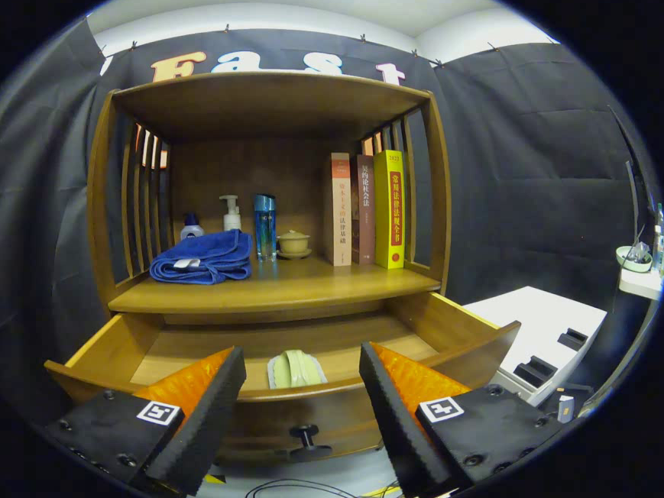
the surface at [272, 266] compared to the surface at [380, 336], nearer ... the surface at [380, 336]
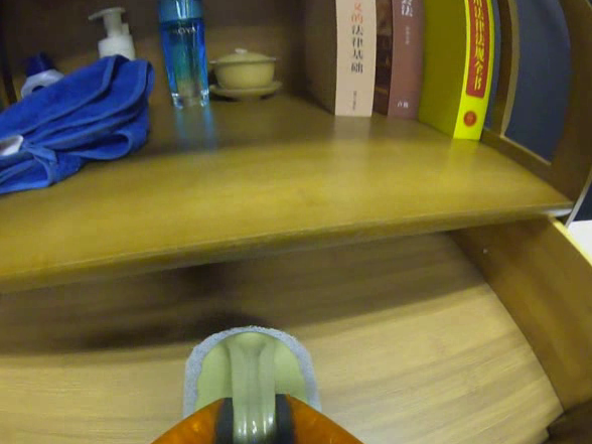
the surface at [306, 55] compared to the surface at [492, 348], nearer ... the surface at [492, 348]
